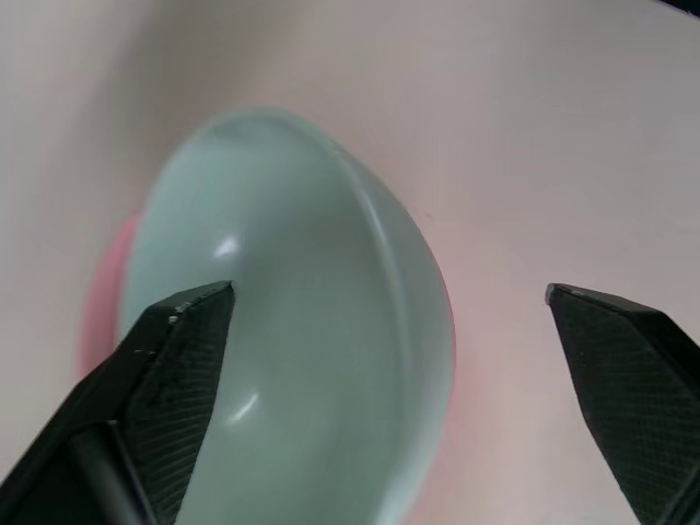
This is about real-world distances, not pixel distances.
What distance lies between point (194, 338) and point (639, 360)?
0.246 ft

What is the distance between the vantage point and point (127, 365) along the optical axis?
6.3 centimetres

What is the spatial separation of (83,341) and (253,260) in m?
0.09

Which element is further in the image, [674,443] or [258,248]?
[258,248]

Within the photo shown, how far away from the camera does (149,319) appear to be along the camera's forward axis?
0.07m

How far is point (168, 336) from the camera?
0.07 metres

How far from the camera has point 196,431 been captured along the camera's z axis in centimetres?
7.6

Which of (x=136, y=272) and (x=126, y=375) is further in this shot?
(x=136, y=272)

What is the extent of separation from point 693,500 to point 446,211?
0.317 ft

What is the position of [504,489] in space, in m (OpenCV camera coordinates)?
(0.040, 0.059, 0.111)

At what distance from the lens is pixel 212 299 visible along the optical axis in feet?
0.29

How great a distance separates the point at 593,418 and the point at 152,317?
0.277 ft

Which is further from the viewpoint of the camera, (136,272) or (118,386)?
(136,272)

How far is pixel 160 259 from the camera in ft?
0.52

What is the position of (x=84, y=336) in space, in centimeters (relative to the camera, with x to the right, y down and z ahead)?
(-11.0, 3.0, 17.8)

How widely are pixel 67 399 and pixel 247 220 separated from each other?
10.5 centimetres

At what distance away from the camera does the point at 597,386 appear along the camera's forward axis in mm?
82

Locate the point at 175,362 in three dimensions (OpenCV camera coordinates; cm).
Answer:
(-2.8, 1.6, 6.9)

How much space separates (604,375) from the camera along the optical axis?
80 mm

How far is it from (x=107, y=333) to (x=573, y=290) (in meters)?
0.17

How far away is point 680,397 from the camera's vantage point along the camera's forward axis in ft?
0.20
